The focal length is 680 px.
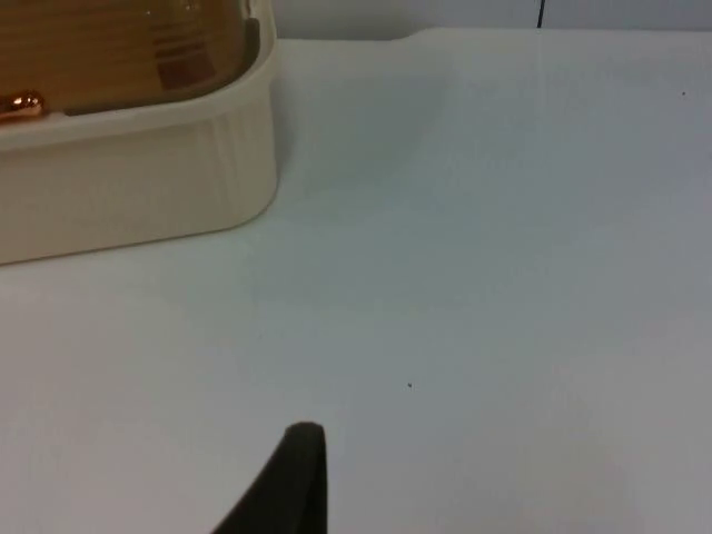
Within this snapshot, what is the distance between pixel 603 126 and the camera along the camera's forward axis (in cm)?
60.7

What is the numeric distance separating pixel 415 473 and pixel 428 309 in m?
0.124

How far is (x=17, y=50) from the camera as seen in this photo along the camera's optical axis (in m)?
0.421

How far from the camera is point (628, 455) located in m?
0.402

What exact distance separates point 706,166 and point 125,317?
18.80 inches

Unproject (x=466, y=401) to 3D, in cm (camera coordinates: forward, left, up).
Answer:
(43.2, -7.1, -7.3)

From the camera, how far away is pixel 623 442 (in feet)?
1.340

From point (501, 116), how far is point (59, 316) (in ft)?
1.351

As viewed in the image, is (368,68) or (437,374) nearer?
(437,374)

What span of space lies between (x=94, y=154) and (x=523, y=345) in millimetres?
312

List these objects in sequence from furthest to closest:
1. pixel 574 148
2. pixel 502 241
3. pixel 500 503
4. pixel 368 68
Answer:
pixel 368 68
pixel 574 148
pixel 502 241
pixel 500 503

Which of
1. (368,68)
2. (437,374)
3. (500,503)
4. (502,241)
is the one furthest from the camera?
(368,68)

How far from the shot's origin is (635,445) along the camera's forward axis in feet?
1.333

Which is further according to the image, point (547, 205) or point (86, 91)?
point (547, 205)

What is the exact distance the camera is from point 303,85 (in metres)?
0.675

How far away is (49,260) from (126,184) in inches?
4.20

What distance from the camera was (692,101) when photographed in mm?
623

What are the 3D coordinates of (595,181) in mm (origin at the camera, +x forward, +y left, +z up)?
(560, -197, 86)

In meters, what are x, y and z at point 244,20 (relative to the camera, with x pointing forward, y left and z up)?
(0.478, 0.077, 0.186)

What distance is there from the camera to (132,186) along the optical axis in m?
0.482

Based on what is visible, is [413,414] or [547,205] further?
[547,205]

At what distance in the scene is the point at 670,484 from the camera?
0.390m

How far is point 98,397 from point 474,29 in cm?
53.3
